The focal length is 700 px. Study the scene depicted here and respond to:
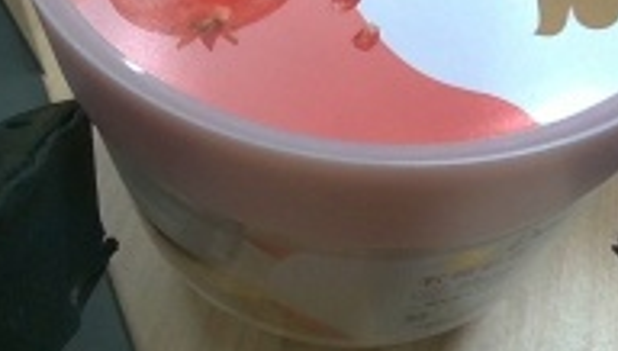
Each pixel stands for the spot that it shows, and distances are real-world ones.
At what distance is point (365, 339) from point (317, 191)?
0.049m

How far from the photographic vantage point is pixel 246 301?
0.327 feet

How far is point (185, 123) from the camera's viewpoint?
6.3cm

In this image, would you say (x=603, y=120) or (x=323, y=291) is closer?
(x=603, y=120)

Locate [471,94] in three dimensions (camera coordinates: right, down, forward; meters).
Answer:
(0.015, -0.007, 0.064)

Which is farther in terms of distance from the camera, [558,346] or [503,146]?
[558,346]

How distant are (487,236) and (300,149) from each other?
26mm

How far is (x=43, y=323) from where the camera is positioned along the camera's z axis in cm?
8.2

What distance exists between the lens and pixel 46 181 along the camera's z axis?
0.267ft

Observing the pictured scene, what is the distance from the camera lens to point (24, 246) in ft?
0.251

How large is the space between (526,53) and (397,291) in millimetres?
35

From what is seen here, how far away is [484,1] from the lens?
0.069 m

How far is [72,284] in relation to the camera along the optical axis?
3.50 inches

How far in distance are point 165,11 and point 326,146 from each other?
22 mm

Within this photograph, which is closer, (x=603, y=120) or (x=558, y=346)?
(x=603, y=120)

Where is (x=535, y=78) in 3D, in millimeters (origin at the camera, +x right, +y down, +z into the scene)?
(21, -9, 65)

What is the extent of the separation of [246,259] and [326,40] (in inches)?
1.19

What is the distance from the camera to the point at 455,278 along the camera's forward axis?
3.41 inches

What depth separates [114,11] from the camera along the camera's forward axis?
0.226ft

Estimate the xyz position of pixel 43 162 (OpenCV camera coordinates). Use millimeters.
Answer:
(-31, -2, 81)

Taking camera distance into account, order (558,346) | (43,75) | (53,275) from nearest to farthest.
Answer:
1. (53,275)
2. (558,346)
3. (43,75)

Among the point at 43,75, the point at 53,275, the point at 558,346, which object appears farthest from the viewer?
the point at 43,75
